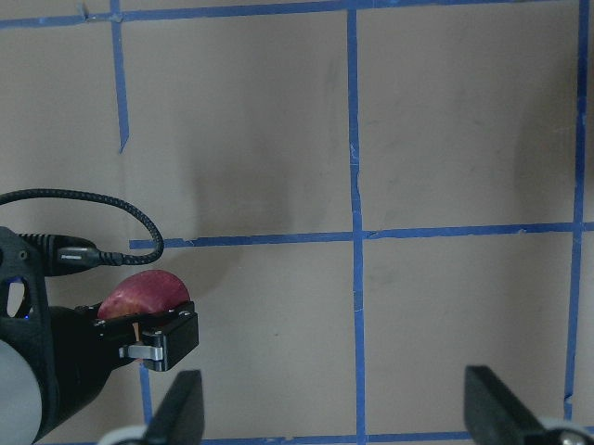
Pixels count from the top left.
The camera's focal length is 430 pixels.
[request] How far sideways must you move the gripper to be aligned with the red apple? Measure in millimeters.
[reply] Left by 139 mm.
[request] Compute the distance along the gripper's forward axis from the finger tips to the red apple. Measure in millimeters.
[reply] 209 mm.
